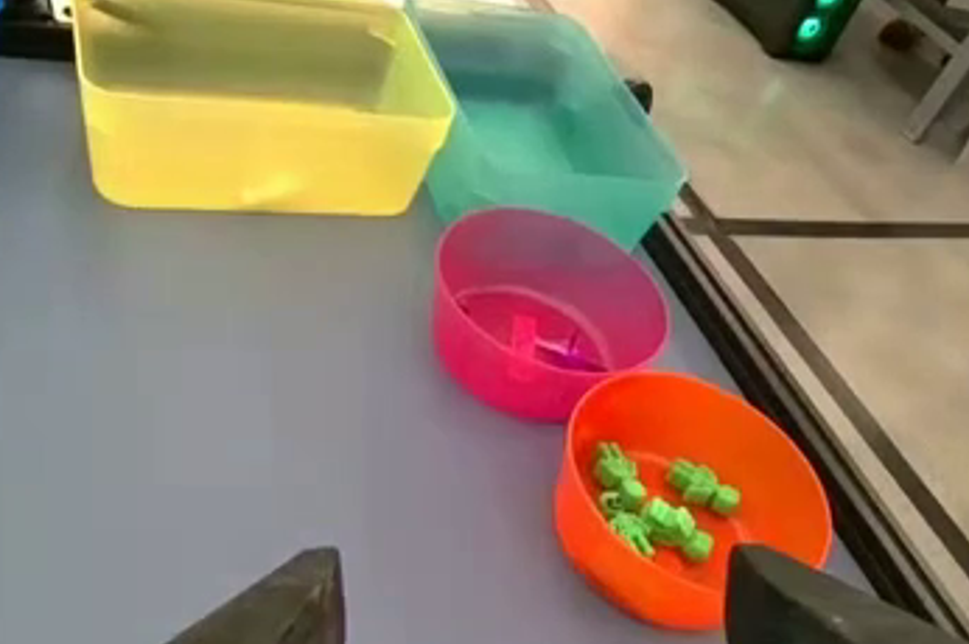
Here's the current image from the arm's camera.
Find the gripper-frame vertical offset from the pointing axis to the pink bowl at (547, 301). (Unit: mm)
In gripper coordinates, the vertical correction needed to align with the pink bowl at (547, 301) is 46 millimetres down.
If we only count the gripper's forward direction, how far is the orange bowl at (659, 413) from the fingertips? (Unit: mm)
Approx. 305 millimetres.
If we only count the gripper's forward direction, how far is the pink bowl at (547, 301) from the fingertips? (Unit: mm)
Approx. 392 millimetres.
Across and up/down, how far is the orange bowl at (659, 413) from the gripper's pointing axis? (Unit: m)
To center the orange bowl at (659, 413) on the tool axis, the gripper moves 0.087 metres to the right and 0.081 metres down.
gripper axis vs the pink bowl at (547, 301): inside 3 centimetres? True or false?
False.
